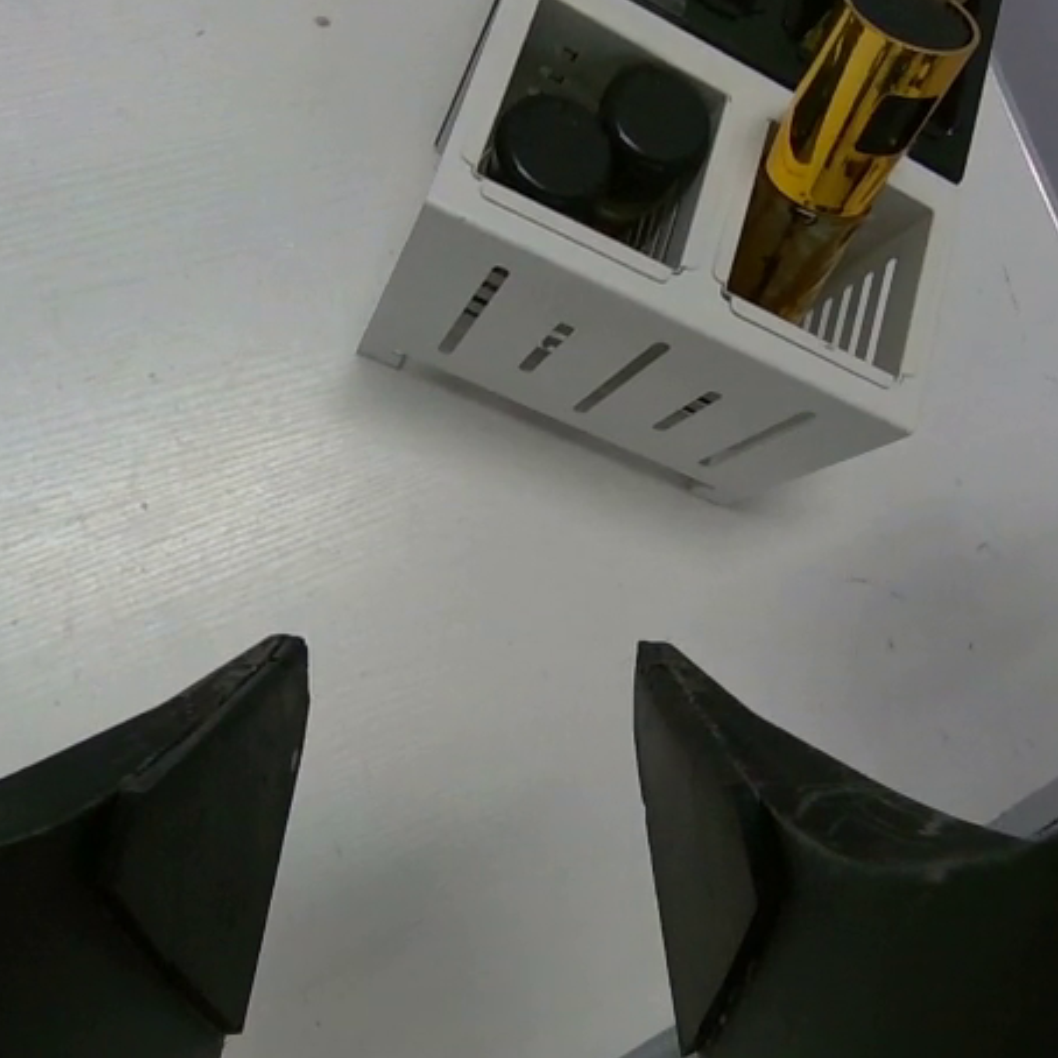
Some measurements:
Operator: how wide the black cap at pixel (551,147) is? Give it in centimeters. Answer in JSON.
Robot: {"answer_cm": 3.8}
